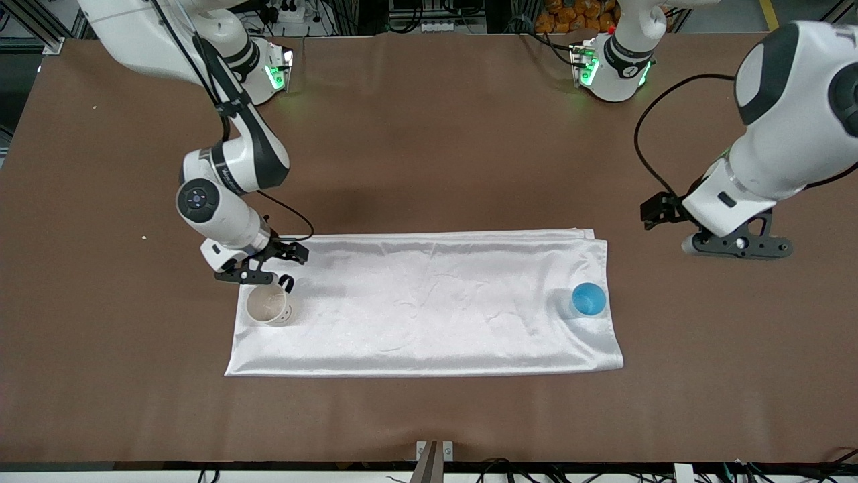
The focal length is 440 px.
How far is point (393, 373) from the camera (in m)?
1.002
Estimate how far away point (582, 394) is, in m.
0.990
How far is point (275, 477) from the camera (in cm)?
95.6
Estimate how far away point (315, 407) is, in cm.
99.5
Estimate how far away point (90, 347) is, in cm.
105.5
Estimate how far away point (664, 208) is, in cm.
62.4
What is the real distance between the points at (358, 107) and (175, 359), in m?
0.799
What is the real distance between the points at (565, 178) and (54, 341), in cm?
132.8
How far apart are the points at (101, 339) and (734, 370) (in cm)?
147.6
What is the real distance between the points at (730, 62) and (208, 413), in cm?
168.5
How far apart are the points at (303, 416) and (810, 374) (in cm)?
114.1
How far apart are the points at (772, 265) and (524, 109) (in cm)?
73.8
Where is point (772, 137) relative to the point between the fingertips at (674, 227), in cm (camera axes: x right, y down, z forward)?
-5.4, -8.1, -27.5
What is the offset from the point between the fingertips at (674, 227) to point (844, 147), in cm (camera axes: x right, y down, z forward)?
-2.7, -6.1, -32.2
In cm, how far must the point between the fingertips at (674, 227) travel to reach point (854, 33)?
33.5
